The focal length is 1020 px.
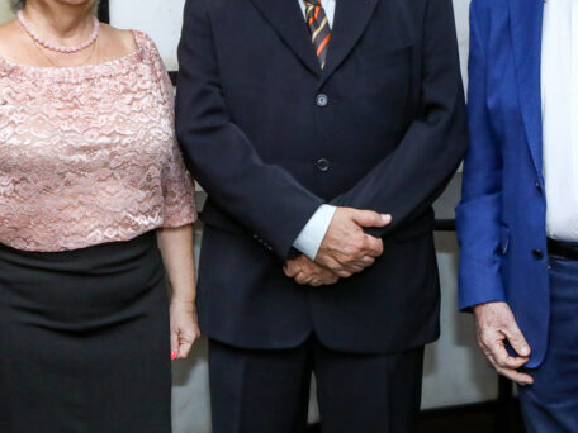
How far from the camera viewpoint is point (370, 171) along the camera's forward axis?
6.56 feet

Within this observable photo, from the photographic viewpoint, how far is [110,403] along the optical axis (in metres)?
2.01

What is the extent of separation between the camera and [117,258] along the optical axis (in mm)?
1955

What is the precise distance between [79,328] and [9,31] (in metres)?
0.60

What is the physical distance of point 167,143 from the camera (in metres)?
2.00

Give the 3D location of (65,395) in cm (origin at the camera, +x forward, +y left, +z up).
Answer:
(198, 44, -35)

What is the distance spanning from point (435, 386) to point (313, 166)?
1463 millimetres

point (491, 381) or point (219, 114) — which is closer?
point (219, 114)

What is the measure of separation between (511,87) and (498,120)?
2.8 inches

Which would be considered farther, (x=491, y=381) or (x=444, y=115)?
(x=491, y=381)

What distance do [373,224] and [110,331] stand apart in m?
0.55

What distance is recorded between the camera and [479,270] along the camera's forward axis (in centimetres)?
204

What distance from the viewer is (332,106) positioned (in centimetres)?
198

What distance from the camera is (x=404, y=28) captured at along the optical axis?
202cm

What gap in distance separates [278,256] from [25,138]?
54 cm

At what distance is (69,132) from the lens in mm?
1870

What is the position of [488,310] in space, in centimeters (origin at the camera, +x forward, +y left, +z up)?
(205, -39, -18)

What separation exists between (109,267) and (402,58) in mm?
702

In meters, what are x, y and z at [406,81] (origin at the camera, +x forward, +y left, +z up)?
(2.02, -0.23, 0.27)

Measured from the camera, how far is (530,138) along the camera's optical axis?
193 cm

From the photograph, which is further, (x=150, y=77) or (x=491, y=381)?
(x=491, y=381)
